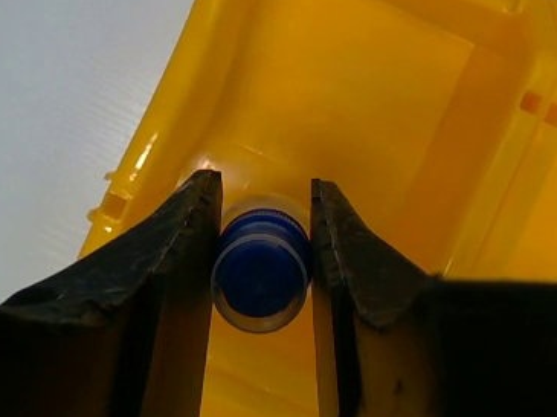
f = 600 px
does the blue-capped bottle fall within 7 cm of gripper tips -> Yes
